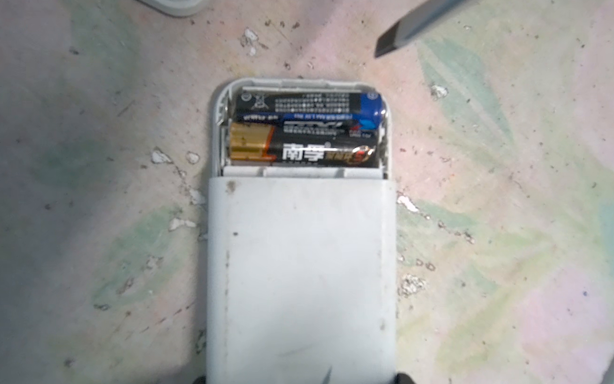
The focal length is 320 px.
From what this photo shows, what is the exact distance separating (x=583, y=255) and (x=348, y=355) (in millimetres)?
113

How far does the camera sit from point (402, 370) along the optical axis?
0.360 feet

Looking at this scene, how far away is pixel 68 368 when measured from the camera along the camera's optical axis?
0.289 feet

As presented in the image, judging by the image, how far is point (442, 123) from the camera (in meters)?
0.119

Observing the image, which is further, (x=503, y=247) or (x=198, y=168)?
(x=503, y=247)

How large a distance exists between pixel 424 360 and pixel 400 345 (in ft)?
0.035

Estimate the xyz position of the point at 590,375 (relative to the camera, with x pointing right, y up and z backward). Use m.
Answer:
(0.115, -0.069, -0.127)

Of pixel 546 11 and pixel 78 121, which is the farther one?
pixel 546 11

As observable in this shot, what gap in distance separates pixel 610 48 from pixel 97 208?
20.4 cm

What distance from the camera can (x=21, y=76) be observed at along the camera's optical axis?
0.090 m

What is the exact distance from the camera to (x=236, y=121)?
0.092 meters

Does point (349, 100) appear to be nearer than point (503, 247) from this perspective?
Yes

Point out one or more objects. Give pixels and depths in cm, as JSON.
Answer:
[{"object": "black-and-blue cylinder", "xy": [310, 105], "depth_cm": 9.4}, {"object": "white oblong plastic remote control", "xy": [300, 279], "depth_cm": 8.4}, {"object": "black-and-gold cylinder", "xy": [300, 152], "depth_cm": 9.2}]

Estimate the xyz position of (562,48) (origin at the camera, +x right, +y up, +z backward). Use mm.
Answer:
(104, 54, -133)

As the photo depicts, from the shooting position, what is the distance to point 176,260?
0.096 metres

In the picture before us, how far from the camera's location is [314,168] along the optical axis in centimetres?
9.0

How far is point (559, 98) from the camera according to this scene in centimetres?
13.1

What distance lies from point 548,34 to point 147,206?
163 mm
